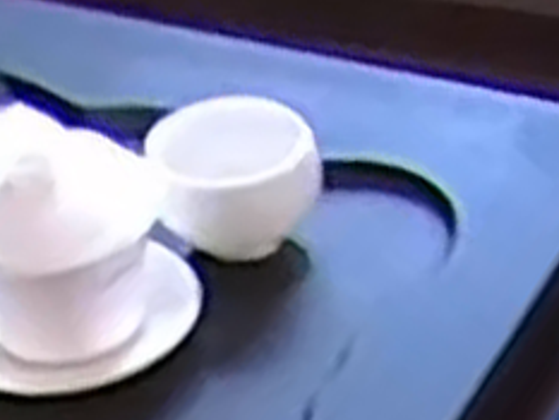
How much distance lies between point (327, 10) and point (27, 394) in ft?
2.295

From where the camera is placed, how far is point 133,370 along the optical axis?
735 millimetres

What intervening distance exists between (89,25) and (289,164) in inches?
8.39

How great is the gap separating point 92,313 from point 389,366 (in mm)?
123

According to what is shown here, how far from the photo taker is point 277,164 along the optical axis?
30.76 inches

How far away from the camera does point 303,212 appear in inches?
31.08

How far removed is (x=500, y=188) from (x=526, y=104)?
7.9 cm

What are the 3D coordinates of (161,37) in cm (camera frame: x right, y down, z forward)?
(-6.0, -8.9, 93.8)

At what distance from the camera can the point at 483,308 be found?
2.389 feet

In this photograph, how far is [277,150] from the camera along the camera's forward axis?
779 mm

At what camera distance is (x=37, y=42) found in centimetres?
96.8

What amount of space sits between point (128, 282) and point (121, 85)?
0.232m

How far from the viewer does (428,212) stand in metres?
0.809

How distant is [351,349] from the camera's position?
2.441 feet

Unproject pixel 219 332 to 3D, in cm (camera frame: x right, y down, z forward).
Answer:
(-2.6, 5.2, 76.7)

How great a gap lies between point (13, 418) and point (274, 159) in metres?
0.162

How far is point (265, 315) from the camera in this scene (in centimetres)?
77.7

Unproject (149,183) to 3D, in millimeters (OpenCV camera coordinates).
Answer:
(-55, -11, 773)
